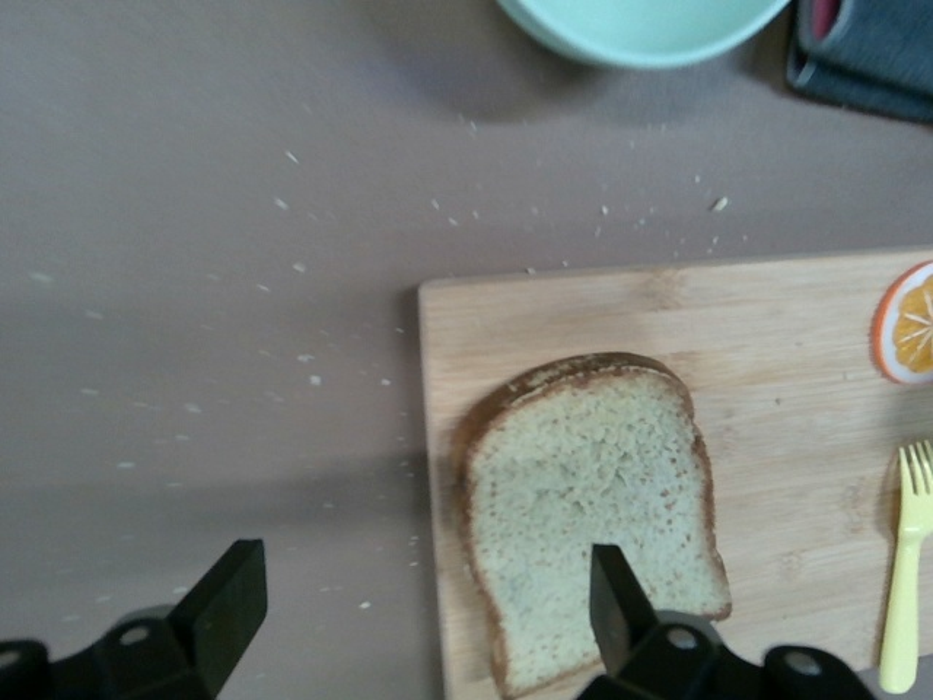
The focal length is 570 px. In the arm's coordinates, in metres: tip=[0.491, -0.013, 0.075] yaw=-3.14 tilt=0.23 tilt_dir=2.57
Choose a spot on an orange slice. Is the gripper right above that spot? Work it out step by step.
Orange slice: pixel (901, 334)
Going straight down, the gripper lands at: (405, 448)
Offset right in the image ≈ 0.225 m
Offset up in the image ≈ 0.042 m
Image right, in the arm's axes = (cos(yaw), sin(yaw)) = (cos(-3.14), sin(-3.14)) = (-1.000, -0.002)
Image up, in the arm's axes = (-sin(yaw), cos(yaw)) = (0.002, -1.000)
Move = offset right × image right + offset up × image up = 0.225 × (-1.000, -0.002) + 0.042 × (0.002, -1.000) = (-0.225, -0.042) m
New position = tip + move = (0.491, -0.013) + (-0.225, -0.042) = (0.266, -0.055) m
Length of the move = √((-0.225)² + (-0.042)²) = 0.229 m
Lined up (within 0.02 m)? 0.229 ≥ 0.02, so no
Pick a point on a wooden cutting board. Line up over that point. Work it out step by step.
Wooden cutting board: pixel (802, 422)
Going straight down, the gripper lands at: (405, 448)
Offset right in the image ≈ 0.183 m
Offset up in the image ≈ 0.002 m
Image right, in the arm's axes = (cos(yaw), sin(yaw)) = (cos(-3.14), sin(-3.14)) = (-1.000, -0.002)
Image up, in the arm's axes = (-sin(yaw), cos(yaw)) = (0.002, -1.000)
Move = offset right × image right + offset up × image up = 0.183 × (-1.000, -0.002) + 0.002 × (0.002, -1.000) = (-0.183, -0.002) m
New position = tip + move = (0.491, -0.013) + (-0.183, -0.002) = (0.308, -0.015) m
Length of the move = √((-0.183)² + (-0.002)²) = 0.183 m
Lined up before the move (within 0.02 m)? 0.183 ≥ 0.02, so no
